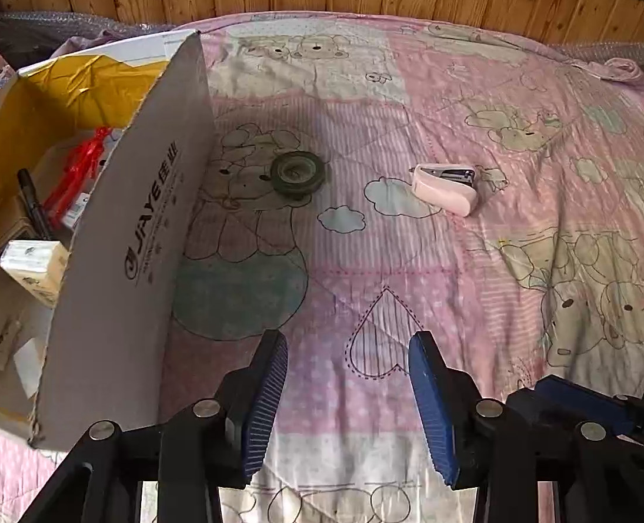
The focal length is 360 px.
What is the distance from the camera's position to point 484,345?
0.24 metres

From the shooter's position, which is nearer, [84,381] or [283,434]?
[84,381]

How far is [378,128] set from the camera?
353 millimetres

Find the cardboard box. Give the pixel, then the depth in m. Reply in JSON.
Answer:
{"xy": [136, 224], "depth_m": 0.187}

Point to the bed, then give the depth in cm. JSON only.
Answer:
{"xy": [553, 224], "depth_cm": 28.6}

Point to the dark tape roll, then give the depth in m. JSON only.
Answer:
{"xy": [296, 173], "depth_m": 0.315}

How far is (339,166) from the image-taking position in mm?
322

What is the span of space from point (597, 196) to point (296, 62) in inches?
16.14

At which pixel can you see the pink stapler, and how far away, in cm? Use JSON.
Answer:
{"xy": [446, 186], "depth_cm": 28.6}

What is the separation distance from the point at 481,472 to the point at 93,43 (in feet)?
2.24

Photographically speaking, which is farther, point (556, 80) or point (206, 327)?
point (556, 80)

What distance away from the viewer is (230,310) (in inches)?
9.81

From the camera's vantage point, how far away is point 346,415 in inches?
8.38

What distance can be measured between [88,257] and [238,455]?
0.393ft

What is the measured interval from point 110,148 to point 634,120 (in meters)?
0.80

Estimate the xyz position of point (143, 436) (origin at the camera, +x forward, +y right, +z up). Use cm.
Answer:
(7.2, -4.3, -4.2)

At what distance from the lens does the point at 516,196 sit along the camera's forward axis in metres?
0.31

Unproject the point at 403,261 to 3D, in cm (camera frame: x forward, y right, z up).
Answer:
(27.2, 6.3, 0.0)

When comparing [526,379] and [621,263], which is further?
[621,263]

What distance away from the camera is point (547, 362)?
0.741ft

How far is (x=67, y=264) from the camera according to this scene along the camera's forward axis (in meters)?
0.12
